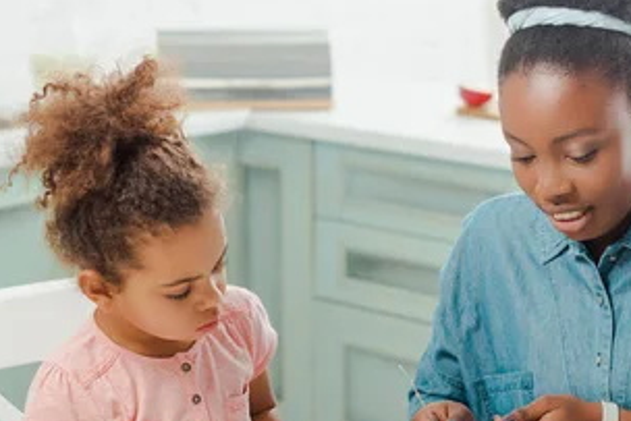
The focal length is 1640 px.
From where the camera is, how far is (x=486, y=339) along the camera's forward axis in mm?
1813

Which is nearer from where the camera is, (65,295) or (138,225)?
(138,225)

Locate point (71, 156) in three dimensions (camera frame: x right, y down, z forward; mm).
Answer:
(-236, -52, 1601)

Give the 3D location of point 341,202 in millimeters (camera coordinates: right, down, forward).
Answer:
(50, -16, 3181)

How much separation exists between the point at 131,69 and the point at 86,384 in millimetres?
319

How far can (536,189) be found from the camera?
1.60 metres

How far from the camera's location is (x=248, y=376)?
1.78 meters

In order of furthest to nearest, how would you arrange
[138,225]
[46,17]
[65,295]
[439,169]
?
[46,17], [439,169], [65,295], [138,225]

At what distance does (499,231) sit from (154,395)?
42 cm

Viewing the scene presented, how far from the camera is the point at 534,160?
1603mm

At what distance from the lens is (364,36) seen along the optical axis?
4.42 metres

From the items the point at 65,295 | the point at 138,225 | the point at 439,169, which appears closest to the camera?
the point at 138,225

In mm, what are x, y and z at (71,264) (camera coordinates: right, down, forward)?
(-246, 55, 1669)

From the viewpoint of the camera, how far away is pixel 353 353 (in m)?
3.24

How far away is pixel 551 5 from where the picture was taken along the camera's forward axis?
5.30ft

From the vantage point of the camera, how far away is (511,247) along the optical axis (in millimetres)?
1781

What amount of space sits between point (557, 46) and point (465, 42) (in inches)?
121

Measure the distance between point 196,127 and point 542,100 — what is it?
1.67 m

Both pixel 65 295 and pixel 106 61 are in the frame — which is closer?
pixel 65 295

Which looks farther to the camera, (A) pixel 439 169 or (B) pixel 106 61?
(B) pixel 106 61

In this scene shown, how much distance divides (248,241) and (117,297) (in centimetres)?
173

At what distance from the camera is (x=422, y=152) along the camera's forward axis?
9.81ft

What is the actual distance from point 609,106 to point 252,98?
5.87ft
